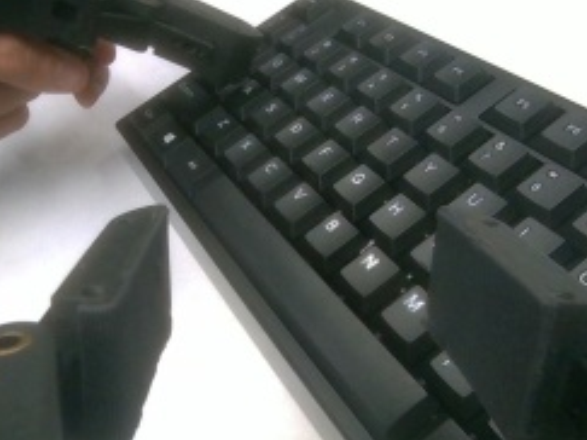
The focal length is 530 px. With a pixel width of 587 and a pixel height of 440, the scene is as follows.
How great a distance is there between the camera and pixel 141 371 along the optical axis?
7.7cm

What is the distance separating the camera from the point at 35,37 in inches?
7.51

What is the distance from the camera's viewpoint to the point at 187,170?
0.21m

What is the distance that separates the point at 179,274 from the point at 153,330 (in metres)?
0.12

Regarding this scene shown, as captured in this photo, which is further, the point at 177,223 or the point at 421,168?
the point at 177,223

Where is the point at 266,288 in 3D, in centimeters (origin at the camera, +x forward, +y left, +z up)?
(17.0, 0.9, -2.2)

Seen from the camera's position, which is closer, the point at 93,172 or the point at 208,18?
the point at 208,18

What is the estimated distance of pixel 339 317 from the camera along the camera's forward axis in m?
0.16

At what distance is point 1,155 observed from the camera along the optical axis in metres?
0.28

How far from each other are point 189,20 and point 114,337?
0.541 feet

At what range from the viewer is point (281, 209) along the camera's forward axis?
7.29 inches

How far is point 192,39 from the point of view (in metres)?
0.20

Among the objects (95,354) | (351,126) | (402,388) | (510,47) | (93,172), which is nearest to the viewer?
(95,354)

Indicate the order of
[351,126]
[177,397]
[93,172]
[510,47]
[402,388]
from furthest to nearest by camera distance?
1. [93,172]
2. [510,47]
3. [351,126]
4. [177,397]
5. [402,388]

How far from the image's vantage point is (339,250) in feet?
0.56

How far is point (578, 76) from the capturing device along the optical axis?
0.689 ft

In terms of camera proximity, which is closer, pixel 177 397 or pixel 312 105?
pixel 177 397

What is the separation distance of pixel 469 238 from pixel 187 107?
0.575ft

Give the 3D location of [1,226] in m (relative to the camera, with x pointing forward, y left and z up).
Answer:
(0.244, 0.142, -0.003)

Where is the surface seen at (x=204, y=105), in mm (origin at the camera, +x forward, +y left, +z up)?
(234, 41, 52)

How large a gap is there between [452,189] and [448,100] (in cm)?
4.3

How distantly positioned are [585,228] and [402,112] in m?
0.07

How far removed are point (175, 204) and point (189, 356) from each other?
0.06 meters
